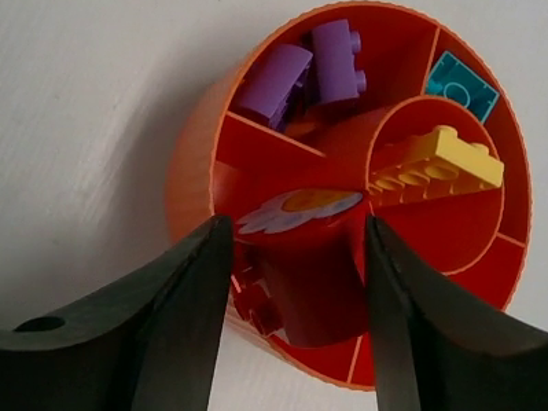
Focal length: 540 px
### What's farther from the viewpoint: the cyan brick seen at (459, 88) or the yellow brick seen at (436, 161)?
The cyan brick is the farther one.

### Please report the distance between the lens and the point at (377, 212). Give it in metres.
It's 0.237 metres away.

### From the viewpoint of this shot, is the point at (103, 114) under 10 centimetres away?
No.

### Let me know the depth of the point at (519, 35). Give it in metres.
I'd say 0.367 metres.

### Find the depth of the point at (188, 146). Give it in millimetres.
208 millimetres from the camera.

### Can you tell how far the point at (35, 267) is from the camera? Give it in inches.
Around 9.5 inches.

